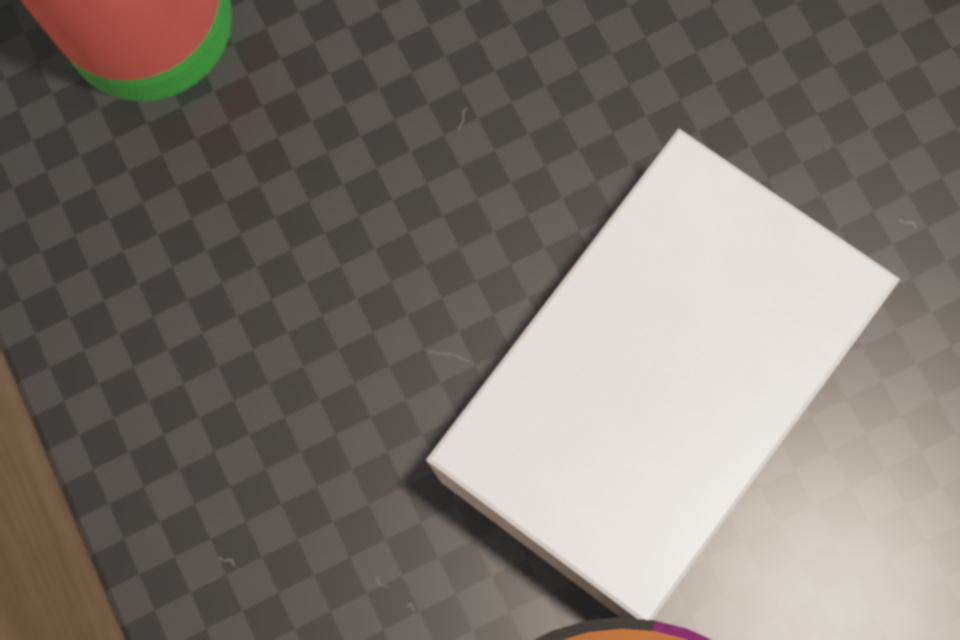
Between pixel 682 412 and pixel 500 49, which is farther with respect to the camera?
pixel 500 49

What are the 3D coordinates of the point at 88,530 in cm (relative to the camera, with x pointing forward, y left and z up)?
(40.2, 9.4, -5.1)

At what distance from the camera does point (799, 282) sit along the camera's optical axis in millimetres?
364

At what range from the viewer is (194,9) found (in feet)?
1.31

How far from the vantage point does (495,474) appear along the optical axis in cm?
35.9

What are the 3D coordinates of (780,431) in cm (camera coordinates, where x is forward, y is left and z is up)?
(35.7, -6.4, -2.4)

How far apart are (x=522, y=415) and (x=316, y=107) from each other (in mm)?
109

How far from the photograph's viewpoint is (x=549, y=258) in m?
0.41

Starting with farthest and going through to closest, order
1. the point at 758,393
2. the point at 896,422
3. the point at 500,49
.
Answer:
the point at 500,49 → the point at 896,422 → the point at 758,393

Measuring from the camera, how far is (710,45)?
420mm

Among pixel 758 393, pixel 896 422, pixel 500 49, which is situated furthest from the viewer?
pixel 500 49

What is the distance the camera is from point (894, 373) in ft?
1.30

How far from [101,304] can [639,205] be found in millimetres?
138

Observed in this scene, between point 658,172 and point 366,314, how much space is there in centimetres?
8.4

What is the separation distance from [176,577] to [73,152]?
11.2cm

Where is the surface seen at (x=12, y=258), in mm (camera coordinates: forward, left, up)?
(419, 117, 15)

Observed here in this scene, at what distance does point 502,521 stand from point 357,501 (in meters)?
0.04

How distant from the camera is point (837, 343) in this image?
36.1cm

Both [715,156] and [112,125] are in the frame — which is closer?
[715,156]

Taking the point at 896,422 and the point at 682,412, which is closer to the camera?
the point at 682,412

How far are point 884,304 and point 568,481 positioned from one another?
98 mm

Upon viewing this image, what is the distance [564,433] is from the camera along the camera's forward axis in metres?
0.36

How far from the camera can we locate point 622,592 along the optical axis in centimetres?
35.2
